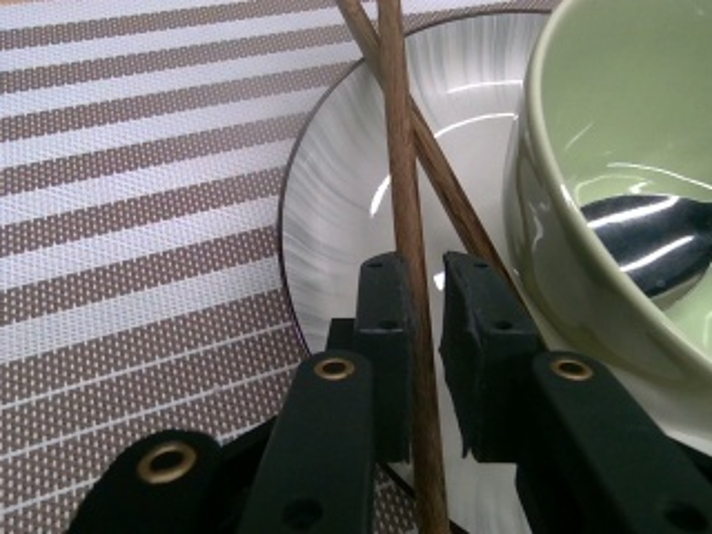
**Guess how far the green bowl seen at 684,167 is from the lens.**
approx. 14.8 cm

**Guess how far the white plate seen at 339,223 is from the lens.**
approx. 14.5 cm

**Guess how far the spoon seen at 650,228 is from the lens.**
approx. 12.6 cm

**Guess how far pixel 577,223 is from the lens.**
approx. 7.9 cm

